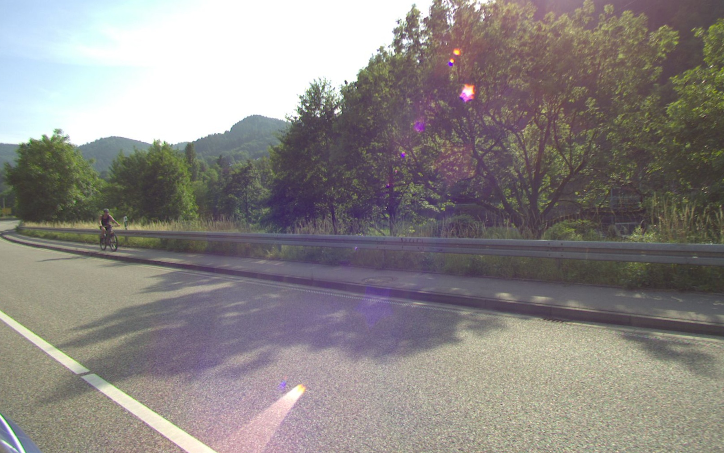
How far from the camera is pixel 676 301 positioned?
20.5 ft

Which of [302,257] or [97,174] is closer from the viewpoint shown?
[302,257]

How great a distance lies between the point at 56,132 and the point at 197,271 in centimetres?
5415

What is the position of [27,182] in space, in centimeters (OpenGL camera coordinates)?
(-3784, 487, -5056)

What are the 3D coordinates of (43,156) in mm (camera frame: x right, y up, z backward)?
(-38687, 8327, -54281)

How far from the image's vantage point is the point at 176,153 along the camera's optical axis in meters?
70.1

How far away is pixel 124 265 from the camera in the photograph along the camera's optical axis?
50.7 feet

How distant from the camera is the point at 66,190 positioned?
5199cm

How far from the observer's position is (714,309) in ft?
18.7

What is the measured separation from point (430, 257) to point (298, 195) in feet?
51.7

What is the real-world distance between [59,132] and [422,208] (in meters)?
48.9

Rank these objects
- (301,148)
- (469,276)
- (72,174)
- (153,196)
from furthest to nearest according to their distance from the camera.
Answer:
(153,196) > (72,174) > (301,148) > (469,276)

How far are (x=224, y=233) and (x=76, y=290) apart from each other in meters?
6.94

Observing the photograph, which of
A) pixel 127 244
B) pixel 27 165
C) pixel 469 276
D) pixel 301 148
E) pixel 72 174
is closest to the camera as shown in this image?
pixel 469 276

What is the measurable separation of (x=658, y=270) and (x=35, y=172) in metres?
60.4

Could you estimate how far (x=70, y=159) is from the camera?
173 ft

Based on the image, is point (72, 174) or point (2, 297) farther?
point (72, 174)

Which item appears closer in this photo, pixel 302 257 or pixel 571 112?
pixel 302 257

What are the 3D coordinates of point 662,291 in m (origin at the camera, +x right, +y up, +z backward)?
(4.62, -0.96, -6.85)

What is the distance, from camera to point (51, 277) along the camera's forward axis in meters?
12.2

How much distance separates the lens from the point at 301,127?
1090 inches

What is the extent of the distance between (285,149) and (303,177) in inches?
96.9

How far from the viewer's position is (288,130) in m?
28.9
